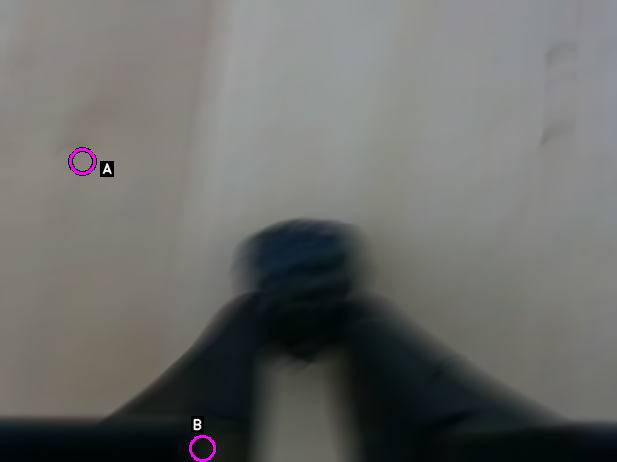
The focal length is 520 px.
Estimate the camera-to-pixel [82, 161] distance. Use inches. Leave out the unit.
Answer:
4.4
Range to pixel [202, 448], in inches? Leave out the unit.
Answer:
1.6
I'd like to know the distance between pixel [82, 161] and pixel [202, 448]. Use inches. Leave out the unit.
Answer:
3.5
